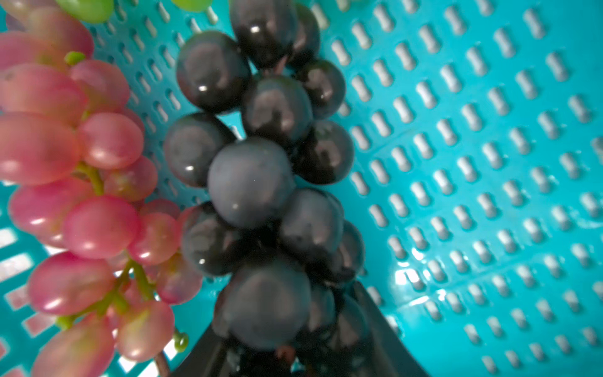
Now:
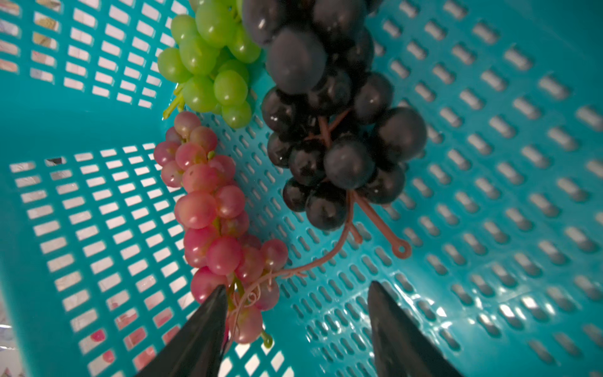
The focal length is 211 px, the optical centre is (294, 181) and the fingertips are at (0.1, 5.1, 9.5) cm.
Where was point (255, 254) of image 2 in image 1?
[168, 225]
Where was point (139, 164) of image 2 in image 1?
out of view
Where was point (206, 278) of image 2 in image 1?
[65, 270]
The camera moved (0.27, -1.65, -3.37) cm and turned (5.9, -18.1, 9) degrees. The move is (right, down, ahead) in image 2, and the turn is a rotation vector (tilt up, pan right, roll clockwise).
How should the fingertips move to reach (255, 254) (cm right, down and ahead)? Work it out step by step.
Same point in image 1: (168, 225)
Lens distortion: small, but non-square pixels can throw off triangulation
Estimated depth ≈ 12.5 cm
Right of the camera ≈ -2.4 cm
Down from the camera ≈ 4.0 cm
From the fingertips = (right, down, depth) - fingertips = (-2.4, 4.0, 12.5) - (0.1, 5.1, 9.5) = (-2.5, -1.1, 3.0) cm
Between the fingers? no
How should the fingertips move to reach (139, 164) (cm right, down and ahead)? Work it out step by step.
Same point in image 1: out of view, so can't triangulate
Estimated depth ≈ 16.9 cm
Right of the camera ≈ -12.4 cm
Down from the camera ≈ -1.2 cm
From the fingertips = (right, down, depth) - fingertips = (-12.4, -1.2, 16.9) - (0.1, 5.1, 9.5) = (-12.5, -6.3, 7.4) cm
Between the fingers? no
